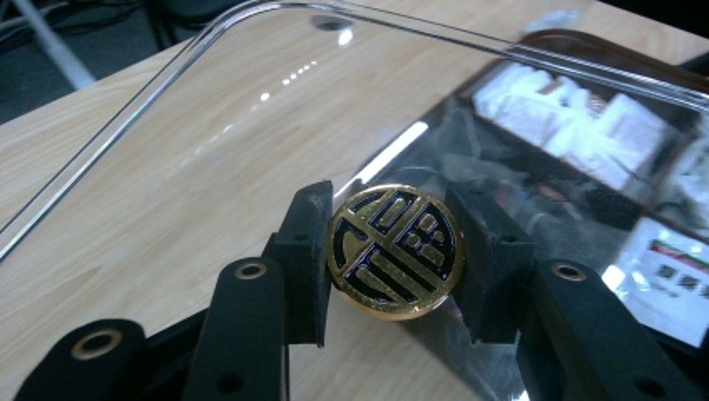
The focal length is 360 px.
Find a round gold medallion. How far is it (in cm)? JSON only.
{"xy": [395, 238], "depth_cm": 9.5}
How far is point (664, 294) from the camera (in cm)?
17.6
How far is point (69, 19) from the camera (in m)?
1.529
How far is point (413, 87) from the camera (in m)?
0.337
